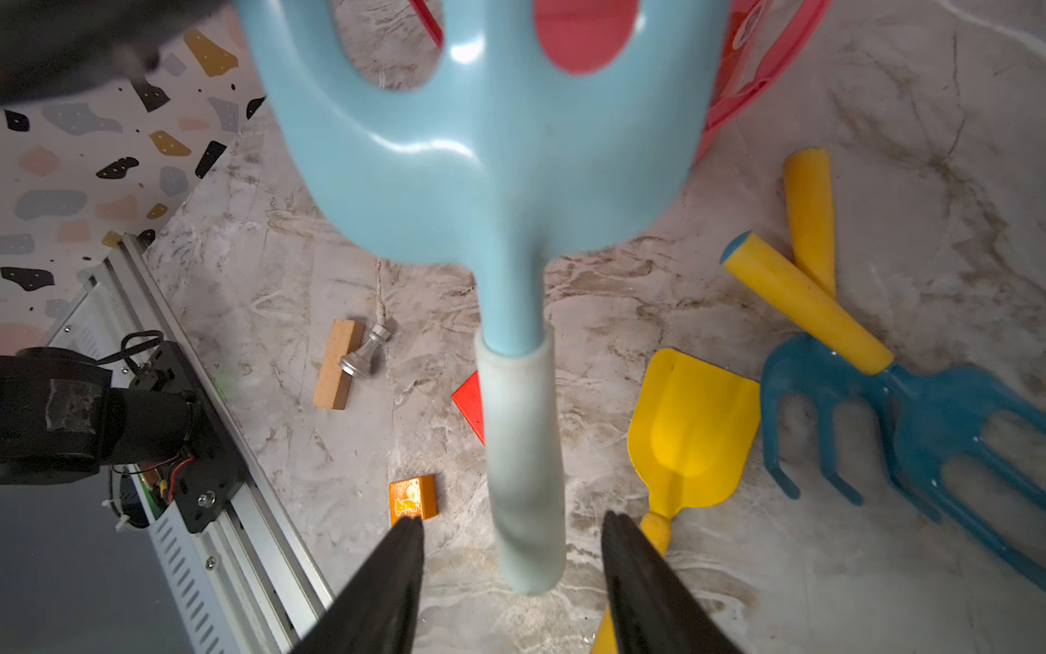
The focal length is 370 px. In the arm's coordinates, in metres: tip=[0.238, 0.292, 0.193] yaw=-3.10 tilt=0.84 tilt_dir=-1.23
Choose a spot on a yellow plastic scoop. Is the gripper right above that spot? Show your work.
Yellow plastic scoop: at (695, 418)
Where the gripper would land: (517, 534)
Offset right in the picture ≈ 0.069 m
Offset up in the picture ≈ 0.041 m
Picture right, in the arm's axes = (cos(yaw), sin(yaw)) = (cos(-3.10), sin(-3.10)) = (-0.999, -0.042)
Picture up, in the arm's axes = (-sin(yaw), cos(yaw)) = (0.042, -0.999)
Move = offset right * picture right + offset up * picture up = 0.069 * (-0.999, -0.042) + 0.041 * (0.042, -0.999) = (-0.067, -0.044) m
New position = tip + move = (0.238, 0.292) + (-0.067, -0.044) = (0.171, 0.248) m
Length of the move = sqrt((-0.067)^2 + (-0.044)^2) = 0.080 m
Lined up (within 0.02 m)? 0.080 >= 0.02, so no
